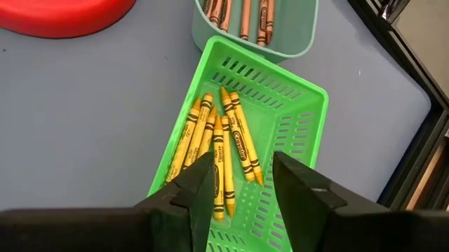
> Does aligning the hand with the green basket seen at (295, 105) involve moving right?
Yes
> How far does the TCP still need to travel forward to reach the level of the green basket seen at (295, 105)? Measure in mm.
Close to 113 millimetres.
